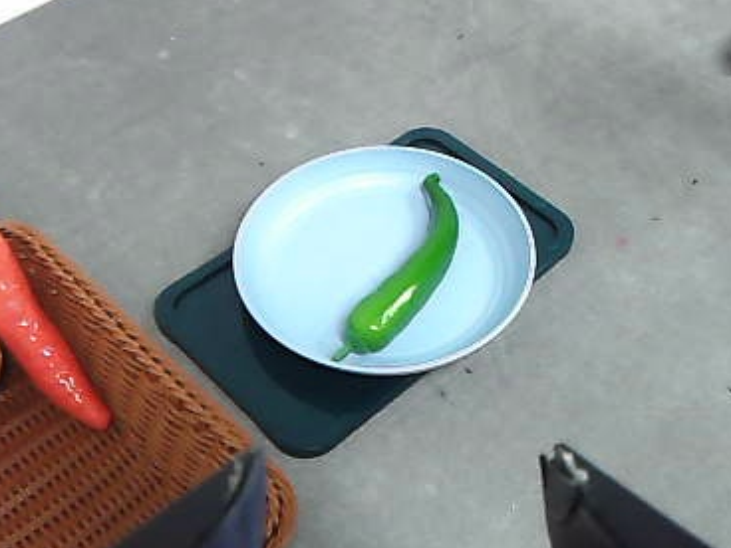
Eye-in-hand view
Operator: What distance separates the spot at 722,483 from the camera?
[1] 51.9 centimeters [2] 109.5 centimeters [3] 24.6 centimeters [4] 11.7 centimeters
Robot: 1
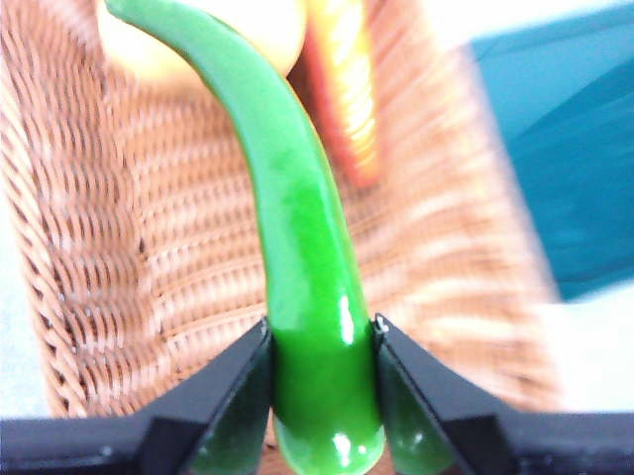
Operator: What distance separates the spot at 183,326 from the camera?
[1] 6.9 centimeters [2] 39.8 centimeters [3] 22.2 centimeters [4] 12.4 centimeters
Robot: 3
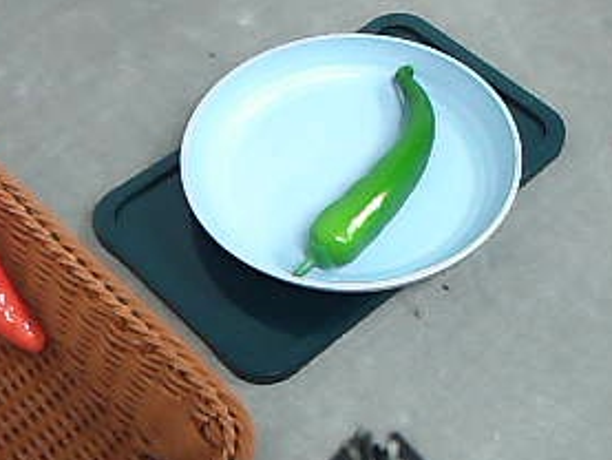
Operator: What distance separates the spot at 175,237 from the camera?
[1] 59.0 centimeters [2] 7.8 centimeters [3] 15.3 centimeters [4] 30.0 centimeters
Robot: 1
